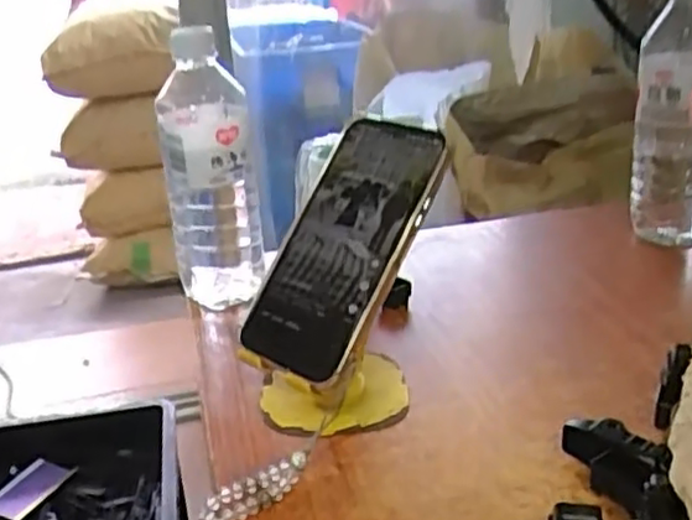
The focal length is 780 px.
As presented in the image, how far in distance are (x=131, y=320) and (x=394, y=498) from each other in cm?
174.7

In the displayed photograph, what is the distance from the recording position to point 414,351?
0.564 meters

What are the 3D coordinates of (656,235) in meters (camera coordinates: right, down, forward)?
(0.275, -0.022, 0.713)

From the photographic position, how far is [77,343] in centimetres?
181.1

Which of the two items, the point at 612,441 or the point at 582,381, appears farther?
the point at 582,381

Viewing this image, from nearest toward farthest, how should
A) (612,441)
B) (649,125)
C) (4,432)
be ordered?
1. (612,441)
2. (649,125)
3. (4,432)

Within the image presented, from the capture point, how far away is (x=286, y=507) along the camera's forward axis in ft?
1.344

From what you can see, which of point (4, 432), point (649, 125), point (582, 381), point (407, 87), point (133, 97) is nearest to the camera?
point (582, 381)

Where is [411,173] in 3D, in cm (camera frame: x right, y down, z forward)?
(3.9, -5.2, 47.0)

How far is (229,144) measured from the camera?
57.6cm

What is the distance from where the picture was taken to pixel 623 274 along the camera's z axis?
0.659m

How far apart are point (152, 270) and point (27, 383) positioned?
0.514 metres

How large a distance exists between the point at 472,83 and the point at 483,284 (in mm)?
502

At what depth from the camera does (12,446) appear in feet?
3.272

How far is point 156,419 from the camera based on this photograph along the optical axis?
1.014 m

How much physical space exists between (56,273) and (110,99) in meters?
0.590

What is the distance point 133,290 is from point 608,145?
54.45 inches

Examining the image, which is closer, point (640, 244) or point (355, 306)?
point (355, 306)

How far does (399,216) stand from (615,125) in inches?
29.29

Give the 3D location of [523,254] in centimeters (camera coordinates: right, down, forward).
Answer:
(15.7, -0.5, 70.7)

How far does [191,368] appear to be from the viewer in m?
1.725

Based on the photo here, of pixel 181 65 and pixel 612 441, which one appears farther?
pixel 181 65

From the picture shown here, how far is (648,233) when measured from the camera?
720 mm
